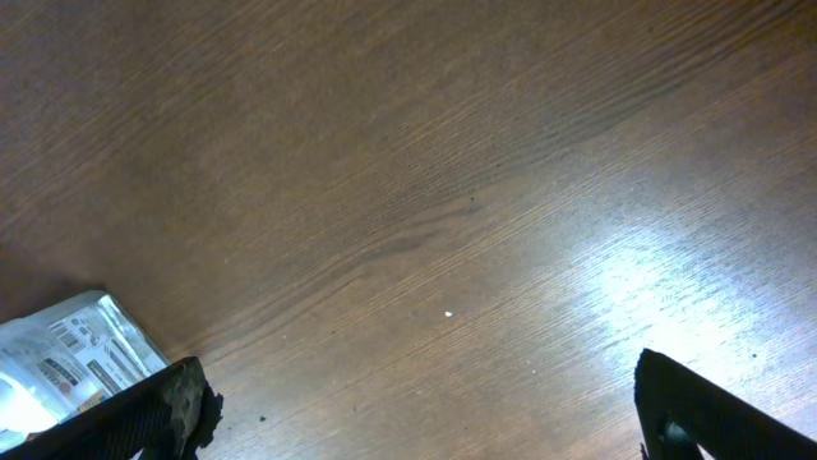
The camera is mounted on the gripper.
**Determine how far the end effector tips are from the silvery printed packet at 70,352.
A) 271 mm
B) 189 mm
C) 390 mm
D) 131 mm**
A)

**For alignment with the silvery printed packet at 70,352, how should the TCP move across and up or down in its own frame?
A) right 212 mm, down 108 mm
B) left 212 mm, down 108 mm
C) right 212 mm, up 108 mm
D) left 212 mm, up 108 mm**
B)

